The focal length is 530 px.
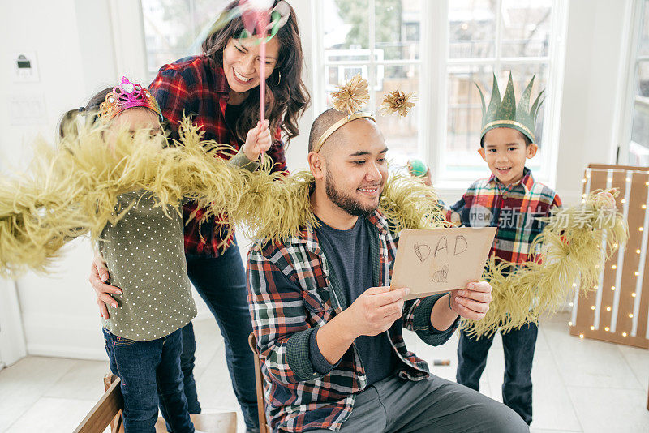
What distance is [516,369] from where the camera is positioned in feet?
6.96

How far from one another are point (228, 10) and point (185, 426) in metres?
1.36

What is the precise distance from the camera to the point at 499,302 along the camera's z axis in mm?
1896

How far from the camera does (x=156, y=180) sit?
47.9 inches

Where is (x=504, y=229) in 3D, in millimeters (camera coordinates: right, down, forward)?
(718, 53, 2117)

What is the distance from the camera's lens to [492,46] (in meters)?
3.34

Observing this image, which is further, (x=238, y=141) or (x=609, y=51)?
(x=609, y=51)

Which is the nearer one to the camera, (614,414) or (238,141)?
(238,141)

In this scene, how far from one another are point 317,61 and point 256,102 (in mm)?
1693

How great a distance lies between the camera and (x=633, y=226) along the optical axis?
2891 mm

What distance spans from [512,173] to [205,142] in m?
1.24

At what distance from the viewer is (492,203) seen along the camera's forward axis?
2135 mm

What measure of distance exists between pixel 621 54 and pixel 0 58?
334 cm

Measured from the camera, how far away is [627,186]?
9.34 ft

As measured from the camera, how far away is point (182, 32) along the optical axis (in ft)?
10.3

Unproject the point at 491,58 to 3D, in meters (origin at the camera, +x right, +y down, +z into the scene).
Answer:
(1.05, -0.99, 3.34)

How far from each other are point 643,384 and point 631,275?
1.94ft

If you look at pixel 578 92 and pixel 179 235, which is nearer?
pixel 179 235

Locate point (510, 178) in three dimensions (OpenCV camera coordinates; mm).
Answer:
(729, -148, 2076)

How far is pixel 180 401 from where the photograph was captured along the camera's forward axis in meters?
1.69

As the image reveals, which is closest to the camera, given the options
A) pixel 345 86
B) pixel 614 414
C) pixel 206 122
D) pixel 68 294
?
pixel 345 86

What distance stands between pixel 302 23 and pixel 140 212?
2066mm

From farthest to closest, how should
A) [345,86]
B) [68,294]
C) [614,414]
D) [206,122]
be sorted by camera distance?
[68,294]
[614,414]
[206,122]
[345,86]
